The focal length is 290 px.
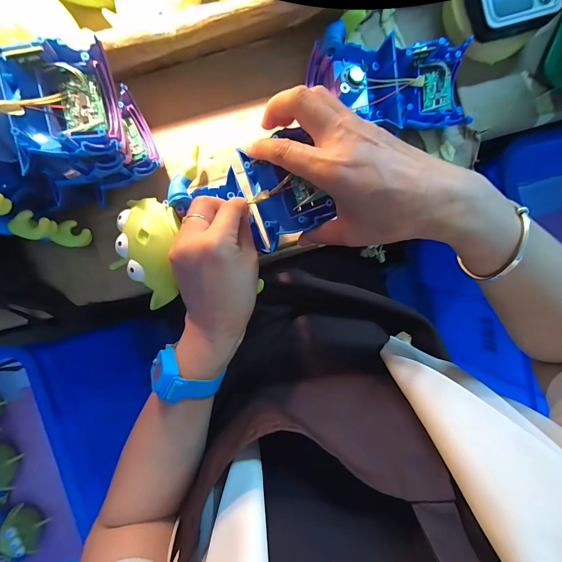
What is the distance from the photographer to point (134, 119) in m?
0.299

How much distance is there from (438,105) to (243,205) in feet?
0.814

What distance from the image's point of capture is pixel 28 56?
0.695ft

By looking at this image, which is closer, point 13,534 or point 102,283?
point 102,283

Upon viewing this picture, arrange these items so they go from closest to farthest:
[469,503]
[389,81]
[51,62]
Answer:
[469,503] < [51,62] < [389,81]

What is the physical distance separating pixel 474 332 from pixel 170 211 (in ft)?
1.882

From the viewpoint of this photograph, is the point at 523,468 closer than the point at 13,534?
Yes

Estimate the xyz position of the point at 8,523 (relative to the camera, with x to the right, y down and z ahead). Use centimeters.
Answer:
(-58.6, 52.2, 61.7)

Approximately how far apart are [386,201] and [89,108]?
247 mm

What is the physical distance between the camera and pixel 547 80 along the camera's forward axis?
0.322 meters

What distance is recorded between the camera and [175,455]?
0.830ft

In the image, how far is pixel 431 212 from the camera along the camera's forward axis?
184 millimetres

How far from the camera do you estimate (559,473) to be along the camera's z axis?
0.524ft

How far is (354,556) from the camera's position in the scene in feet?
0.571

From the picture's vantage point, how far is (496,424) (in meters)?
0.186

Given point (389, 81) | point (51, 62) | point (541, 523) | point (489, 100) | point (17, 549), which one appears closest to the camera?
point (541, 523)

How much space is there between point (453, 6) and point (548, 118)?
0.165m

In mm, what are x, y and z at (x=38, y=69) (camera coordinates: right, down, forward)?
(-185, -161, 218)

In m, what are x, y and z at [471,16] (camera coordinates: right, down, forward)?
(0.202, -0.281, 0.305)

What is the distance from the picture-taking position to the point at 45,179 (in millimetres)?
259

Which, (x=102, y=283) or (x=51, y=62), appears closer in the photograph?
(x=51, y=62)

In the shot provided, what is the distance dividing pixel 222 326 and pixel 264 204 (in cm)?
11.7

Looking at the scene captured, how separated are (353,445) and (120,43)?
1.287 ft
